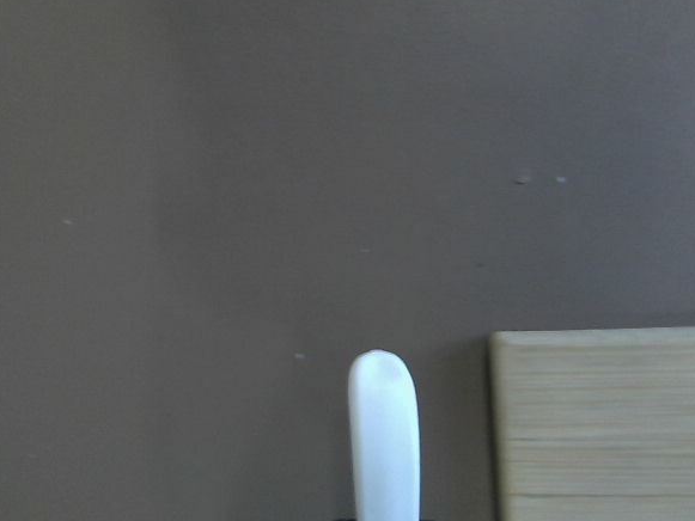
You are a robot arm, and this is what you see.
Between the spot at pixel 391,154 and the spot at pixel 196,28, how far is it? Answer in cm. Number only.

10.4

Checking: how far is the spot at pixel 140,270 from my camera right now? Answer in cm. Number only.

25.5

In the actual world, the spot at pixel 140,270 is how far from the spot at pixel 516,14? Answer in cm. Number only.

19.9

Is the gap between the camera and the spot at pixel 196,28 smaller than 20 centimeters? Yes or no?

no

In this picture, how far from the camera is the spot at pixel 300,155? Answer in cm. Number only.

24.3

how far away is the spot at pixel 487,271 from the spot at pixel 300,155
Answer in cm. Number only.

9.5

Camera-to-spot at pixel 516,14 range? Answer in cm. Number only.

22.9

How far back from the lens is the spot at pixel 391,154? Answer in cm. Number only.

23.9

